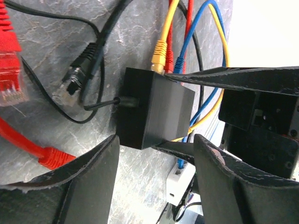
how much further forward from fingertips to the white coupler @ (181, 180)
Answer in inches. 2.2
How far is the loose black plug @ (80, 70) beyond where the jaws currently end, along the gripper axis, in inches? 0.6
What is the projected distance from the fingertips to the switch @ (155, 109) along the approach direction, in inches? 1.5
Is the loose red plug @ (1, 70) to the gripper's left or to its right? left
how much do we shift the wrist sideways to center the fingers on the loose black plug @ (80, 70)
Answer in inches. left 1.7
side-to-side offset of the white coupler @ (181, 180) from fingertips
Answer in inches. right 1.7
